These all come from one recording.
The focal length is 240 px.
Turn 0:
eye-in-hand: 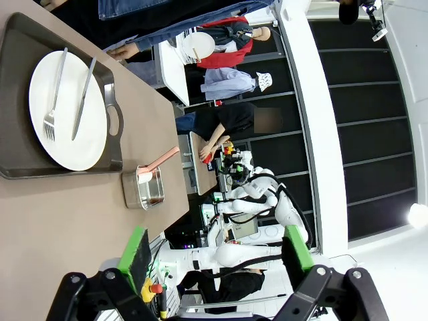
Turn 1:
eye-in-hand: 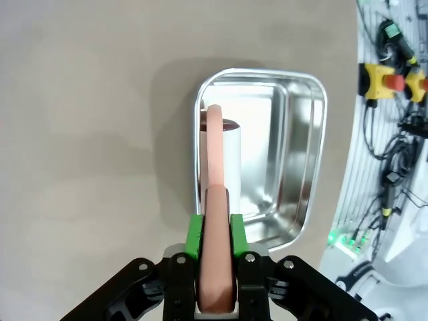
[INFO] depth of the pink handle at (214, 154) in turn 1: 0.2 metres
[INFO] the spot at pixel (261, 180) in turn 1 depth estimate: 0.3 metres
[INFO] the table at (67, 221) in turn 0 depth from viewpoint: 0.4 metres
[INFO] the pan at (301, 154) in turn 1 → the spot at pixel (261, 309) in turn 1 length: 0.2 metres
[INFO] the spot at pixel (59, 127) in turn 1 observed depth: 0.2 metres
